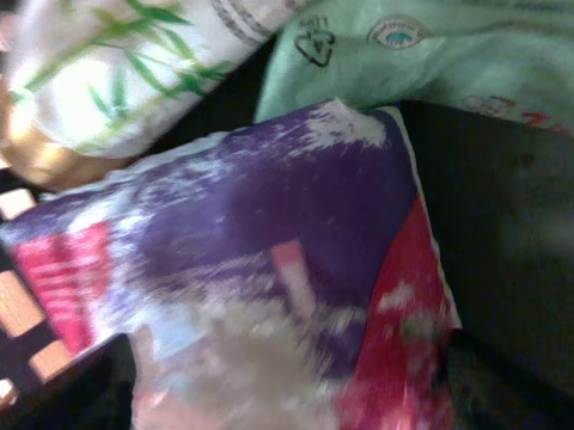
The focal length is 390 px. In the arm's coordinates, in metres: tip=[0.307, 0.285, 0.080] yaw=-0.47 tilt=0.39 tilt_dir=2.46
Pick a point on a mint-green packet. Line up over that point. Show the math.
Mint-green packet: at (483, 72)
Going straight down, the gripper lands at: (289, 353)
Offset right in the image ≈ 0.035 m
Offset up in the image ≈ 0.065 m
Image right, in the arm's axes = (cos(yaw), sin(yaw)) = (cos(-0.47), sin(-0.47)) = (0.892, -0.453)
Image up, in the arm's axes = (-sin(yaw), cos(yaw)) = (0.453, 0.892)
Move = offset right × image right + offset up × image up = 0.035 × (0.892, -0.453) + 0.065 × (0.453, 0.892) = (0.061, 0.042) m
Goal = tip + move = (0.307, 0.285) + (0.061, 0.042) = (0.368, 0.327) m
Length of the move = √(0.061² + 0.042²) = 0.074 m
Lined up already (within 0.02 m)? 0.074 ≥ 0.02, so no
